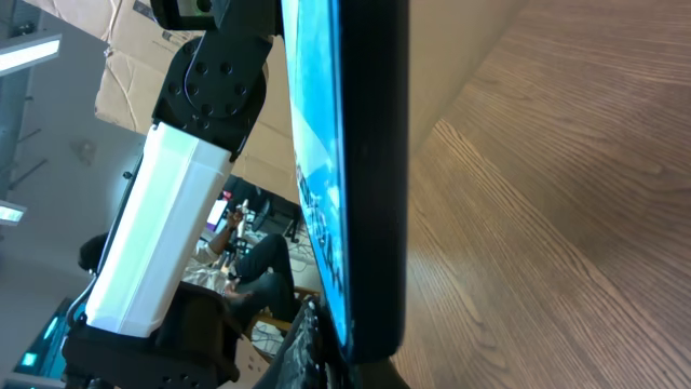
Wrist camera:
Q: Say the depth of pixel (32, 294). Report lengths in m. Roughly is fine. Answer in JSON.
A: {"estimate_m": 4.5}
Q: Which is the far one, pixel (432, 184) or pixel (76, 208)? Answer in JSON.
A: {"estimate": "pixel (76, 208)"}
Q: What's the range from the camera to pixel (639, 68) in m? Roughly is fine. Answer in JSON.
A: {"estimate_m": 0.4}
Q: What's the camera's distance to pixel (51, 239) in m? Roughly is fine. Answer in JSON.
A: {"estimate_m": 4.4}
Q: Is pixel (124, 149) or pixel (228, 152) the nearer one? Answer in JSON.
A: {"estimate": "pixel (228, 152)"}
